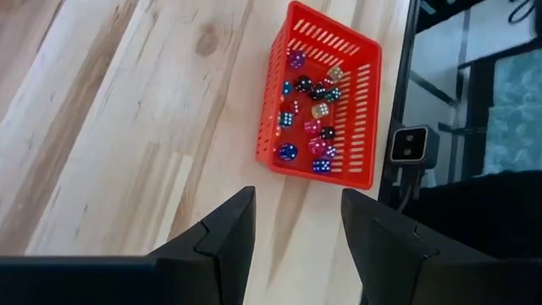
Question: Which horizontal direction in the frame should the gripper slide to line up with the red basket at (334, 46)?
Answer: right

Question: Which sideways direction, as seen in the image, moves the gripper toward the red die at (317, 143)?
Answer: right

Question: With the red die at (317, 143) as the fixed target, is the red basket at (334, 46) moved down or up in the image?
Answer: down

